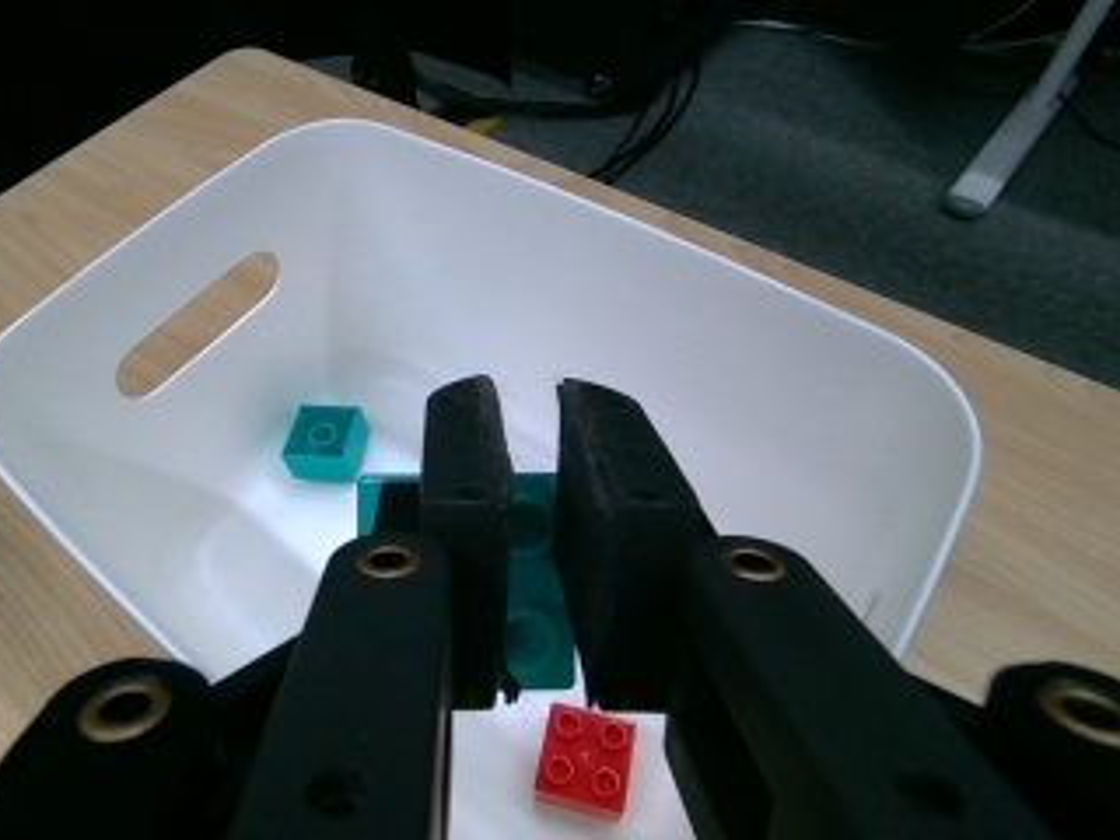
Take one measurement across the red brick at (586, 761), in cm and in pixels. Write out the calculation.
Physical span: about 3.3 cm
Endpoints: (539, 752), (632, 771)
Apparent span = sqrt((632 - 539)^2 + (771 - 752)^2) = 95 px
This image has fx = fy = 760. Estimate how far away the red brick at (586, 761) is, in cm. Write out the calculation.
Depth = focal length * physical span / apparent span = 760 * 3.3 / 95 = 26.4 cm
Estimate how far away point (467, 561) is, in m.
0.079
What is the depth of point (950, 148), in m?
1.479
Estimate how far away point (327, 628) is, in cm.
6.2
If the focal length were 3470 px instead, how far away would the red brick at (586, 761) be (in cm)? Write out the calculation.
Depth = focal length * physical span / apparent span = 3470 * 3.3 / 95 = 120.5 cm
